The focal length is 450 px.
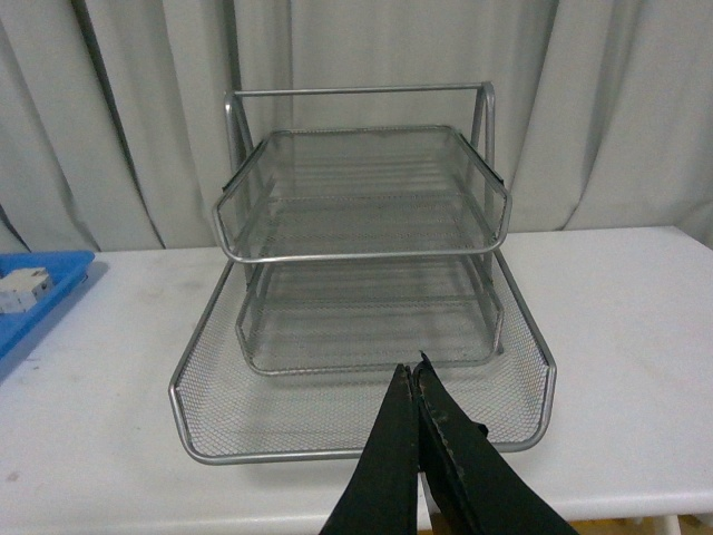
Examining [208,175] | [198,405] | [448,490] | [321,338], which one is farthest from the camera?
[208,175]

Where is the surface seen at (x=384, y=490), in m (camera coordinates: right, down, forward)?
(0.004, 0.031, 0.064)

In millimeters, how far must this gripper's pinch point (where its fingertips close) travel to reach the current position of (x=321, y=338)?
434

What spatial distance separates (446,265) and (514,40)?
31.9 cm

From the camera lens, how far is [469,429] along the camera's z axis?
0.075 metres

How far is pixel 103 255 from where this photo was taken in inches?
28.36

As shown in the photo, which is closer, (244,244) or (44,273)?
(244,244)

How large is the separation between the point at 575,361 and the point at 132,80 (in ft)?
2.131

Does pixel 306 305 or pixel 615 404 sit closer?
pixel 615 404

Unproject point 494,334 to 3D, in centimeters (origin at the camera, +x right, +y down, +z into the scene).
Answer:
(12.9, 5.9, 41.8)

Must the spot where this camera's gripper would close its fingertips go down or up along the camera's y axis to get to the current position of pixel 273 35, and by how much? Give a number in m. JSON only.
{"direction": "up", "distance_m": 0.330}

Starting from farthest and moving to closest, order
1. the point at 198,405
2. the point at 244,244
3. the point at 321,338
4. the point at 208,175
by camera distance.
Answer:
the point at 208,175
the point at 321,338
the point at 244,244
the point at 198,405

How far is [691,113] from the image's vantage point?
0.620 meters

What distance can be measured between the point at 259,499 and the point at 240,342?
13.2 cm

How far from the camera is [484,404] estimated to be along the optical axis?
1.040ft

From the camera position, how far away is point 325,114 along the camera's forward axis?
0.644 metres

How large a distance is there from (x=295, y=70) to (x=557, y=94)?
1.194ft

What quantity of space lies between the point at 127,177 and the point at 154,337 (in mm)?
266

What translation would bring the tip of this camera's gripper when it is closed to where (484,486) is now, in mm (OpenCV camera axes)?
(10, 8, -37)

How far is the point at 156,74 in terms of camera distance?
0.583 meters

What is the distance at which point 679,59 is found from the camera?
580 millimetres

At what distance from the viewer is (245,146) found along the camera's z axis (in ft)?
1.965

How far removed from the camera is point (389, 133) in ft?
2.168

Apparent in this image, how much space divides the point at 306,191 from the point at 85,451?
1.502 ft

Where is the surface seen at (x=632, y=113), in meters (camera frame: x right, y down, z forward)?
(0.388, -0.225, 0.619)

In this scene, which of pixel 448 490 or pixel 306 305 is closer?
pixel 448 490

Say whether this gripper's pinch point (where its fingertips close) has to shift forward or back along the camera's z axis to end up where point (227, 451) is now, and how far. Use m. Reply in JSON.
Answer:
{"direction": "forward", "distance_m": 0.187}
